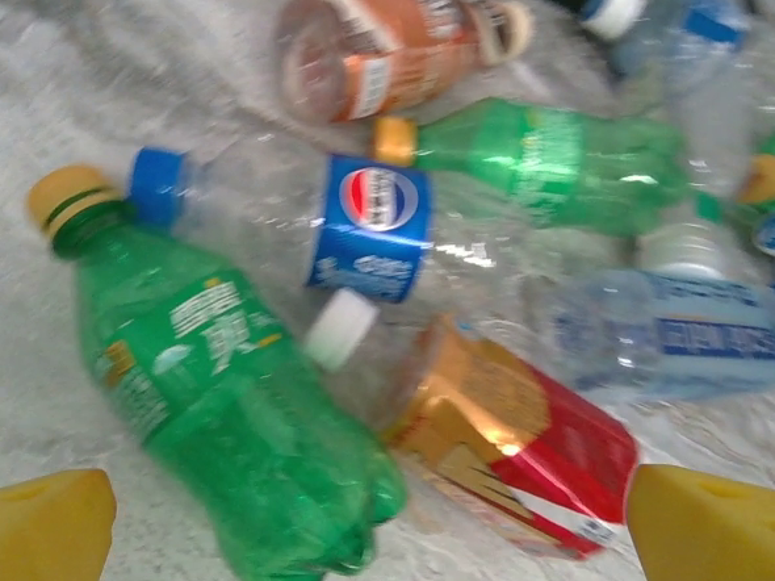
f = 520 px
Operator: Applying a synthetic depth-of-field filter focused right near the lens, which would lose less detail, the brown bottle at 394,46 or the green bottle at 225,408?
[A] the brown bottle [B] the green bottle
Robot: B
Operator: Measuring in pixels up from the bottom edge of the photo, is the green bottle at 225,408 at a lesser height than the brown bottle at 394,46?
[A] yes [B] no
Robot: A
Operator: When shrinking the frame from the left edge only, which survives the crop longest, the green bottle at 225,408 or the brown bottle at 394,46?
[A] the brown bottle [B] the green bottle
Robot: A
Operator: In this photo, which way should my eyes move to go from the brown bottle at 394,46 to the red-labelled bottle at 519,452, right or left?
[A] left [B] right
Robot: B
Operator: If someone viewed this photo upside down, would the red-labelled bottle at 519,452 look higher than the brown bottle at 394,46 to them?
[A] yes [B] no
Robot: A
